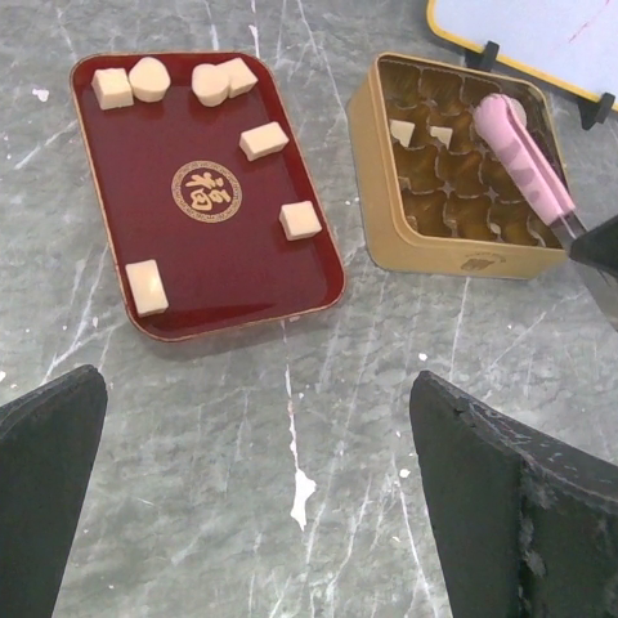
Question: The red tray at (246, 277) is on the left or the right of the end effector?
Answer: left

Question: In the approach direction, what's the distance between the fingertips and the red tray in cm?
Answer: 20.8

